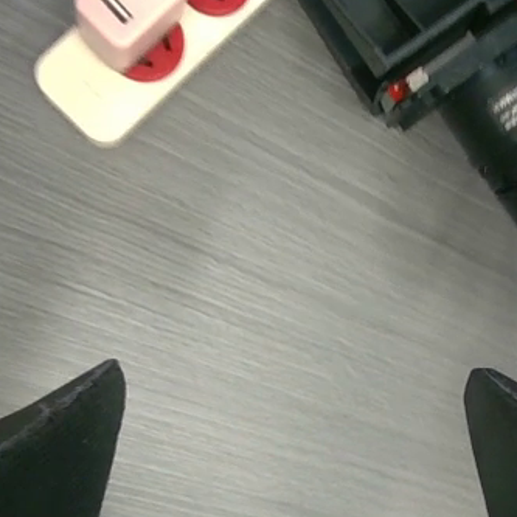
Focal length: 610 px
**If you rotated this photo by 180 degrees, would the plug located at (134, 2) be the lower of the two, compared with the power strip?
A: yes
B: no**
A

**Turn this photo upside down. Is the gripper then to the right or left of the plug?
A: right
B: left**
B

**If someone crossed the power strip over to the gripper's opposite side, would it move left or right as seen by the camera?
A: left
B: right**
B

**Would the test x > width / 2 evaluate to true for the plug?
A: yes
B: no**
B

